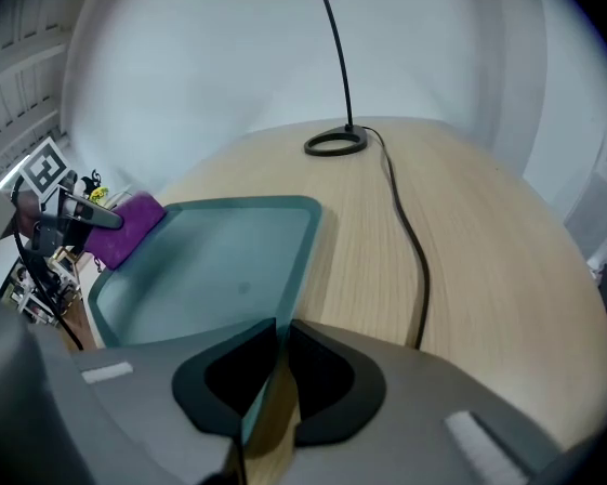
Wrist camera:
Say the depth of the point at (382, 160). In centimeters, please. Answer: Approximately 26 cm.
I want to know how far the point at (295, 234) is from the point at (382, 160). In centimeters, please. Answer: Approximately 22 cm.
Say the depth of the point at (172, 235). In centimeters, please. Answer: Approximately 21 cm.
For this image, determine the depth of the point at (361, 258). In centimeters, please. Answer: Approximately 14 cm.
